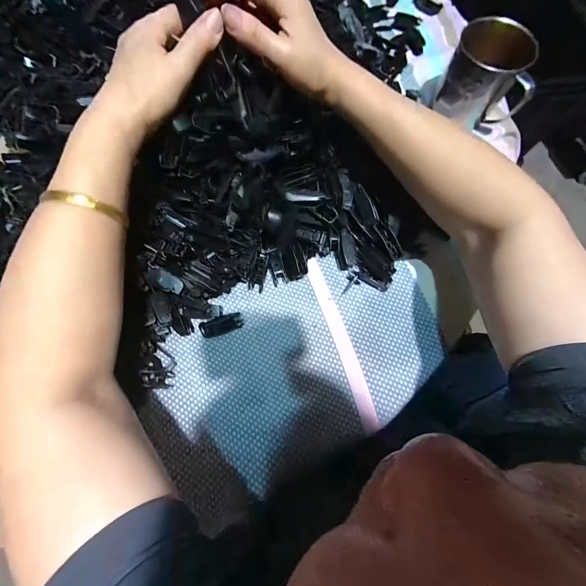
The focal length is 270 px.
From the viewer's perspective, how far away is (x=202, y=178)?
0.259 m

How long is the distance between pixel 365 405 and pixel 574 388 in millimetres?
172

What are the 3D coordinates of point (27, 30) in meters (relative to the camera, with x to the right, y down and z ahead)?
(-0.356, -0.351, 0.356)

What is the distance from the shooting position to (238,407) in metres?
0.290

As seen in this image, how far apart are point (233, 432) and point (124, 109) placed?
30.0cm

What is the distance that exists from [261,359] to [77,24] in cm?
48.0

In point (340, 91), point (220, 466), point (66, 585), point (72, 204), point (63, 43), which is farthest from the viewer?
point (63, 43)

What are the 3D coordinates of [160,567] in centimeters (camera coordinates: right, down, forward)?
(-6.9, 14.4, 13.9)

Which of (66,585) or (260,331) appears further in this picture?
(260,331)

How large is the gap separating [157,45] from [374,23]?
1.545ft

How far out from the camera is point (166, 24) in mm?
213

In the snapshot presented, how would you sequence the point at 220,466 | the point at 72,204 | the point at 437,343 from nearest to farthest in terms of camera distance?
the point at 72,204, the point at 220,466, the point at 437,343

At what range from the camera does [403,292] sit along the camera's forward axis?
0.329 meters

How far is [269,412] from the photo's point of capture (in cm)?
28.9

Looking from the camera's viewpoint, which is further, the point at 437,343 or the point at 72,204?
the point at 437,343

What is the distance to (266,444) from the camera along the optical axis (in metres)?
0.274

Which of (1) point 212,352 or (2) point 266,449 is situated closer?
(2) point 266,449

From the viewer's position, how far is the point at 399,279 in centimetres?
33.4

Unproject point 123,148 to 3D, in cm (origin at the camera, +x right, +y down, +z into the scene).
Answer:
(-12.6, -10.7, 19.8)

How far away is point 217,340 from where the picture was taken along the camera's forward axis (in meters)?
0.312

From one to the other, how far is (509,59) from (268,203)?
38.4cm

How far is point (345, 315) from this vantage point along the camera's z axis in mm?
319

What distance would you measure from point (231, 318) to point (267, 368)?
0.239 ft
